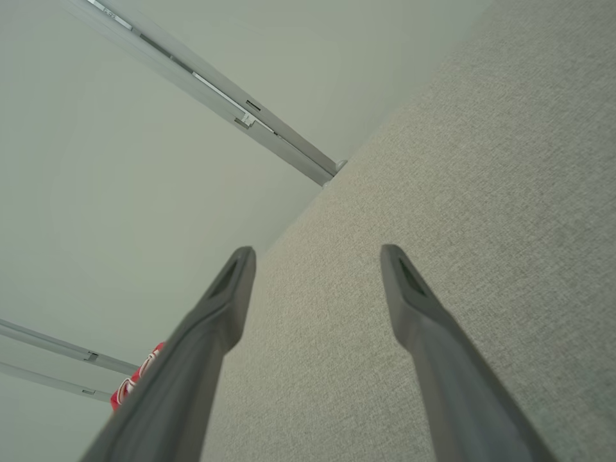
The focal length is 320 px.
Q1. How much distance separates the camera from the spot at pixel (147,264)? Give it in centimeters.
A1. About 87 cm.

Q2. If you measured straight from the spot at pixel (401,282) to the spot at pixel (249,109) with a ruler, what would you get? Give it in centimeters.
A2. That's roughly 67 cm.

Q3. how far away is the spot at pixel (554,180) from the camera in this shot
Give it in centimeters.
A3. 18 cm or so.

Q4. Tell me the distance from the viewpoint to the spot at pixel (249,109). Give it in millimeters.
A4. Estimated at 680 mm.

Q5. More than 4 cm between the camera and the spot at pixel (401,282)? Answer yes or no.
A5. Yes.

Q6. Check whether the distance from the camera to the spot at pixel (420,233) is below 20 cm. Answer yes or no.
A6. No.

